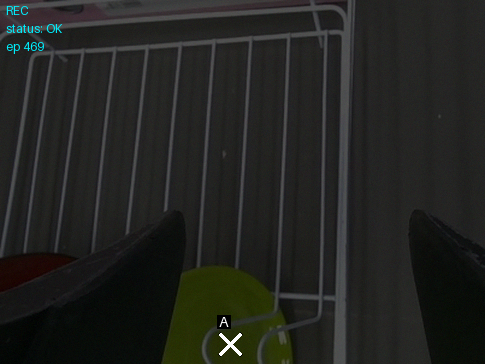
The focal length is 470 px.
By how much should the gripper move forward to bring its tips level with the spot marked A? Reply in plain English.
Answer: The axial distance from the jaws to the spot marked A is 1.6 centimeters.
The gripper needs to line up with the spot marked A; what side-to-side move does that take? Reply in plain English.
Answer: The sideways correction needed to align the end effector with the spot marked A is 4.3 centimeters to the left.
